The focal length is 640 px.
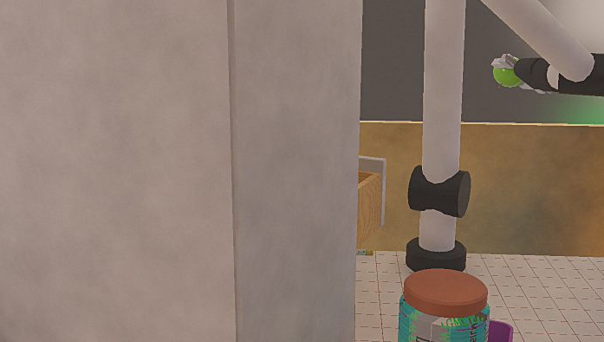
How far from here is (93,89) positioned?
0.518 meters

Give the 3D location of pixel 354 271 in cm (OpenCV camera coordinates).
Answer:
(6.1, 11.5, 73.3)

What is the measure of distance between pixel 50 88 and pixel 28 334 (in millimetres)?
253

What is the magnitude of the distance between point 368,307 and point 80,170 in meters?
0.461

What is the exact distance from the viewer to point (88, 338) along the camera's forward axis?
1.939ft

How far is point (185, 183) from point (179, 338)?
0.139m

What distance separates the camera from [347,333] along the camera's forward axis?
2.418 ft

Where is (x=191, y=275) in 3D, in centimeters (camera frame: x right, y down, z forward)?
(-8.9, 8.4, 51.7)

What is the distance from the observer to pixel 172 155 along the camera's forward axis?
0.497 metres

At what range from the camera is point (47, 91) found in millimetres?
542

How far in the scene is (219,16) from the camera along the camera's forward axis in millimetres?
449

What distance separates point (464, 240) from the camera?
4.417 ft

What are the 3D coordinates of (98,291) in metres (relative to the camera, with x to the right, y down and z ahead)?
(-0.181, 0.107, 0.570)

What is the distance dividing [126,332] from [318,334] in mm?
196

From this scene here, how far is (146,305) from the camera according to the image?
0.548m

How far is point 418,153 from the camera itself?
130.5cm
